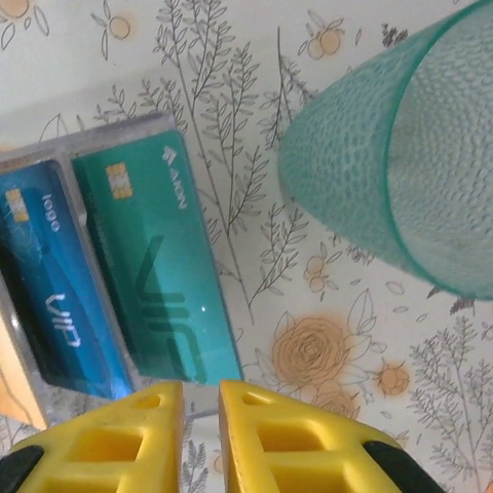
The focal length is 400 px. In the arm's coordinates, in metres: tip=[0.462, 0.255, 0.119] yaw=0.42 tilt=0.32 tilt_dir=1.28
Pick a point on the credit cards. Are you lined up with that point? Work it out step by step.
Credit cards: at (61, 298)
Spot straight below the gripper: (172, 325)
Error right in the picture ≈ -0.037 m
Error up in the picture ≈ 0.009 m
Picture right, in the arm's axes = (cos(yaw), sin(yaw)) = (cos(0.42), sin(0.42)) = (0.913, 0.408)
Picture up, in the arm's axes = (-sin(yaw), cos(yaw)) = (-0.408, 0.913)
Move = error right × picture right + error up × picture up = -0.037 × (0.913, 0.408) + 0.009 × (-0.408, 0.913) = (-0.037, -0.007) m
New position = tip + move = (0.462, 0.255) + (-0.037, -0.007) = (0.425, 0.248) m
Distance to move = √((-0.037)² + (-0.007)²) = 0.038 m
Lined up (within 0.02 m)? 0.038 ≥ 0.02, so no
